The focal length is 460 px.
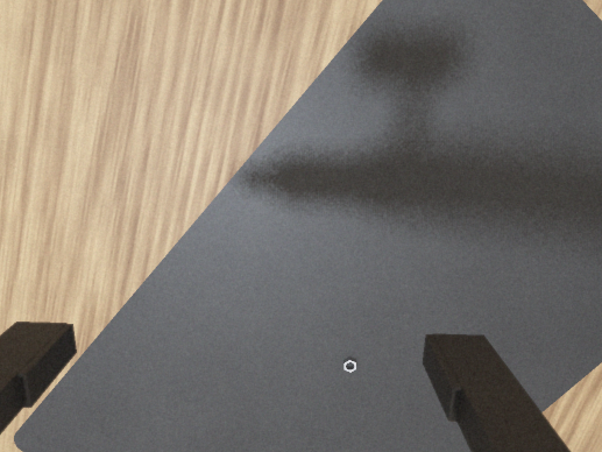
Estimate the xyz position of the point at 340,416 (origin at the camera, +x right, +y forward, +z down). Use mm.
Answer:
(32, 377, 156)

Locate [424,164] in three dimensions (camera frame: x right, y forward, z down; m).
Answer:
(0.088, 0.326, -0.044)

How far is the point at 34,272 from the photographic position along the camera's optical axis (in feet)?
1.142

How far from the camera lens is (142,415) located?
0.379 m

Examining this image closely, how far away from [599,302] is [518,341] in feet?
0.214

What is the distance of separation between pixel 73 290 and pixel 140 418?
0.122 metres

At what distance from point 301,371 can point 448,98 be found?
23.4 centimetres

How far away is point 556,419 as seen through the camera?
14.84 inches

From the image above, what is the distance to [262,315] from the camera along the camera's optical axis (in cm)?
35.5

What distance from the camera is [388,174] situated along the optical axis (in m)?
0.327

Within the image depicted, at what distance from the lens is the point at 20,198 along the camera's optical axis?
0.334 meters

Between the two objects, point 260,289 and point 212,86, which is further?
point 260,289

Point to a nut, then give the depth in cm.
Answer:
(352, 367), 36.3 cm

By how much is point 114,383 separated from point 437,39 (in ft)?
1.177

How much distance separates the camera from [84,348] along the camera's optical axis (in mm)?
364

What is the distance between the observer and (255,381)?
37.0cm
